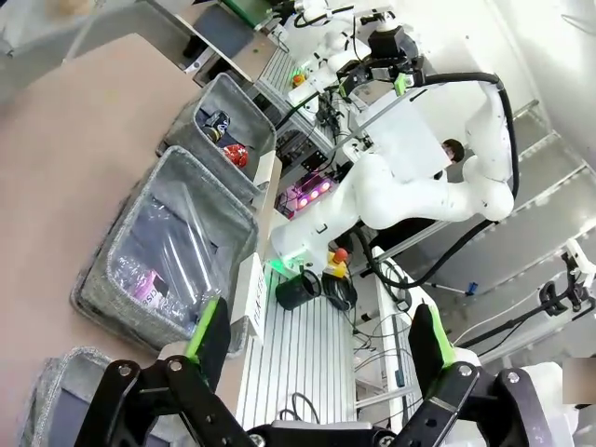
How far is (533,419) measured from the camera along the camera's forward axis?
0.063 m

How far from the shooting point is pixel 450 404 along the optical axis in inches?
2.92

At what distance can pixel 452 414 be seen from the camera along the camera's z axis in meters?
0.070

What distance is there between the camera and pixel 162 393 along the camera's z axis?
86 mm

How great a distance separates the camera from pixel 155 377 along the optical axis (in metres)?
0.090

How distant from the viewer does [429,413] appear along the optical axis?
0.071 metres

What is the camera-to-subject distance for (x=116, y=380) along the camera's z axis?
8.3 cm

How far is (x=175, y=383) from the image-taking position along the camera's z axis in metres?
0.084

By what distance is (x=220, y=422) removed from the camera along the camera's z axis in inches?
2.82

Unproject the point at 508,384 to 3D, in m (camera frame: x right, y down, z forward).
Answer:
(0.064, 0.045, 0.077)

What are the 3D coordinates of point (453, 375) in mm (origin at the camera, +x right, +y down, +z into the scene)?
(48, 43, 86)
